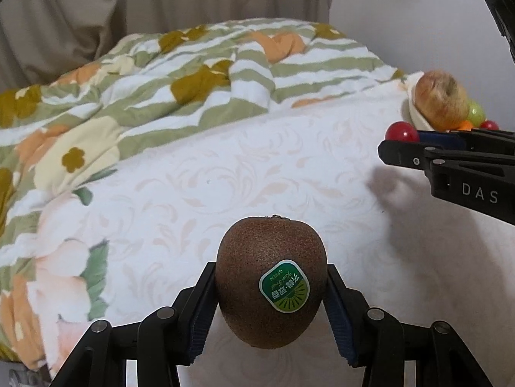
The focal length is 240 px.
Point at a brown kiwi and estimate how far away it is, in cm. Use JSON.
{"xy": [269, 276], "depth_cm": 8.7}
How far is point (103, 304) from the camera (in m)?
0.140
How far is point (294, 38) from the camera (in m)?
0.700
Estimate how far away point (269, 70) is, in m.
0.610
